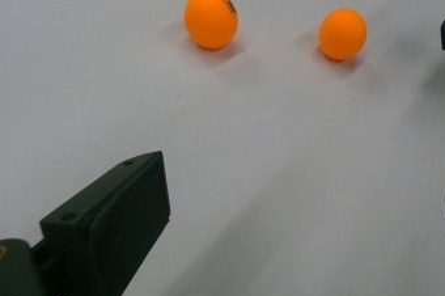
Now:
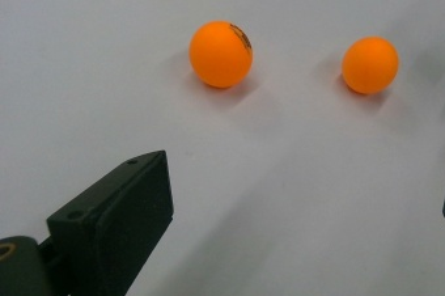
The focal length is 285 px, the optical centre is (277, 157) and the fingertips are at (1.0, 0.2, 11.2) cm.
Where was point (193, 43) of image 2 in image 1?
[187, 8]
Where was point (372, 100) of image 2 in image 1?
[345, 66]
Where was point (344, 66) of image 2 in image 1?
[320, 35]
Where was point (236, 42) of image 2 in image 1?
[222, 7]
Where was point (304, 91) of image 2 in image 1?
[284, 55]
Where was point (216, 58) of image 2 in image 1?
[206, 19]
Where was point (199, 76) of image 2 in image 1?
[192, 38]
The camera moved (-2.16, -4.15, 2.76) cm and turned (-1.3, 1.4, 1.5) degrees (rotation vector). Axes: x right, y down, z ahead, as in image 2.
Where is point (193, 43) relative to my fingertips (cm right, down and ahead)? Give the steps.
Match in image 1: (187, 8)
Lens distortion: small
Corrected for the turn = (187, 8) rotated by (1.3, -1.4, -1.5) degrees = (174, 1)
Disparity in y = 1 − 43 = -42 px
Pixels from centre = 1 − 157 = -156 px
Depth = (focal length × move down − pixels from centre × move ahead) ÷ disparity = (285 × (-4.15) − (-156) × 2.76) ÷ (-42) = (-1182.75 − (-430.56)) ÷ (-42) = -752.19 ÷ (-42) = 17.9 cm
Right of the camera = (x − centre x) × depth ÷ focal length = (193 − 277) × 17.9 ÷ 285 = -5.3 cm
Down from the camera = (y − centre y) × depth ÷ focal length = (43 − 157) × 17.9 ÷ 285 = -7.2 cm
Offset = (right, down, depth) − fingertips = (-5.3, -7.2, 17.9) − (1.0, 0.2, 11.2) = (-6.3, -7.4, 6.7) cm
Is that point where the fingertips would close? no
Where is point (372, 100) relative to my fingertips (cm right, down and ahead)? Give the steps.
Match in image 1: (345, 66)
Lens distortion: small
Corrected for the turn = (345, 66) rotated by (1.3, -1.4, -1.5) degrees = (336, 58)
Disparity in y = 58 − 100 = -42 px
Pixels from centre = 58 − 157 = -99 px
Depth = (focal length × move down − pixels from centre × move ahead) ÷ disparity = (285 × (-4.15) − (-99) × 2.76) ÷ (-42) = (-1182.75 − (-273.24)) ÷ (-42) = -909.51 ÷ (-42) = 21.7 cm
Right of the camera = (x − centre x) × depth ÷ focal length = (372 − 277) × 21.7 ÷ 285 = 7.2 cm
Down from the camera = (y − centre y) × depth ÷ focal length = (100 − 157) × 21.7 ÷ 285 = -4.3 cm
Offset = (right, down, depth) − fingertips = (7.2, -4.3, 21.7) − (1.0, 0.2, 11.2) = (6.2, -4.5, 10.5) cm
Is that point where the fingertips would close? no
